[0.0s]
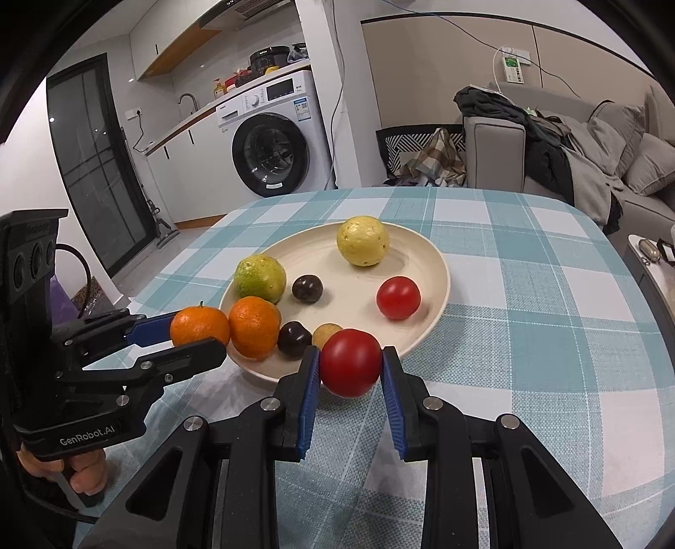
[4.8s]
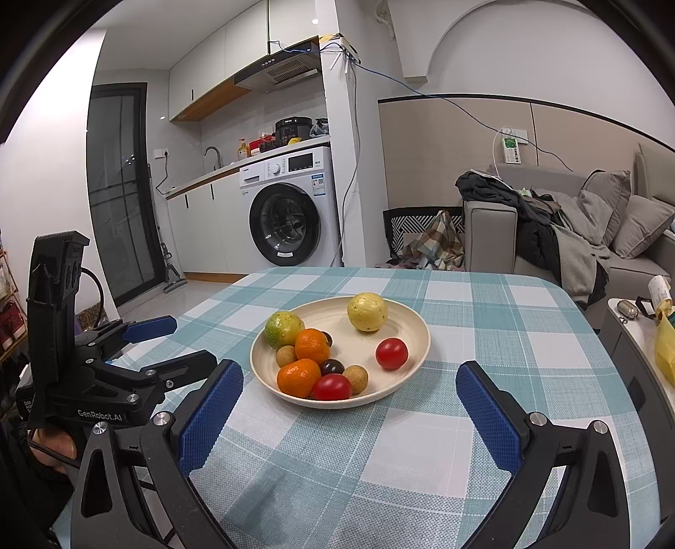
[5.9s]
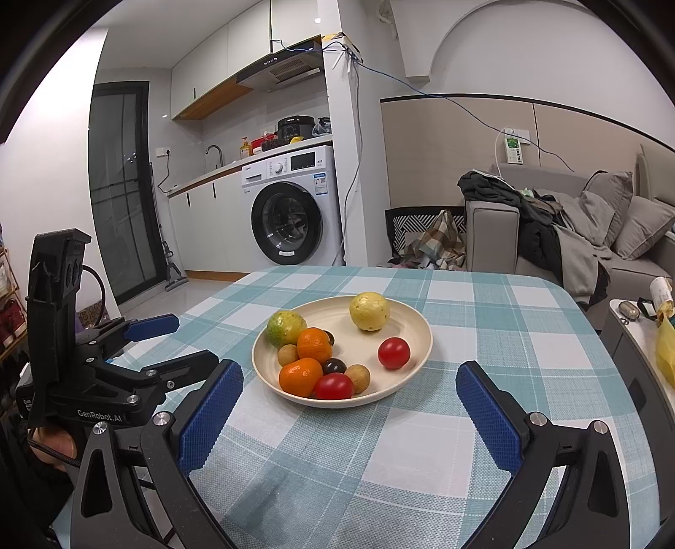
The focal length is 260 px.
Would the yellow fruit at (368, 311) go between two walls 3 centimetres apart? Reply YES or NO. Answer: NO
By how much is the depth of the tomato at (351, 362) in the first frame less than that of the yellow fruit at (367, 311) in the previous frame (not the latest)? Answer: 19.2 centimetres
